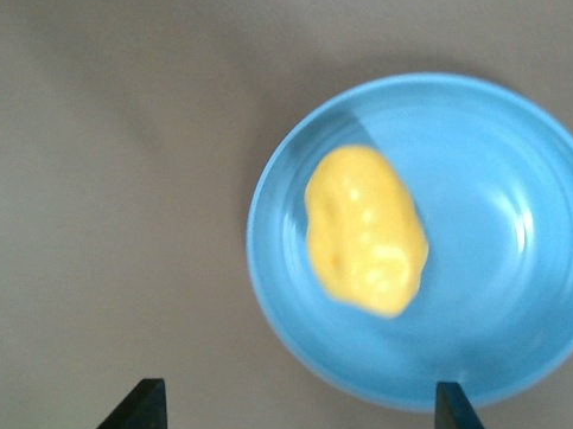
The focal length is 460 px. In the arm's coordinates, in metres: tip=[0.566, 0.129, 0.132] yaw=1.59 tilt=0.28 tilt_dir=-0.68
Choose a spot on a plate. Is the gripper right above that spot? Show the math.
Plate: at (510, 196)
Going straight down, the gripper lands at: (339, 294)
Error right in the image ~ 0.087 m
Error up in the image ~ 0.041 m
Image right, in the arm's axes = (cos(yaw), sin(yaw)) = (cos(1.59), sin(1.59)) = (-0.019, 1.000)
Image up, in the arm's axes = (-sin(yaw), cos(yaw)) = (-1.000, -0.019)
Move = error right * image right + error up * image up = 0.087 * (-0.019, 1.000) + 0.041 * (-1.000, -0.019) = (-0.043, 0.086) m
Target = tip + move = (0.566, 0.129) + (-0.043, 0.086) = (0.523, 0.215) m
Length of the move = sqrt((-0.043)**2 + 0.086**2) = 0.096 m
Lined up (within 0.02 m)? 0.096 >= 0.02, so no
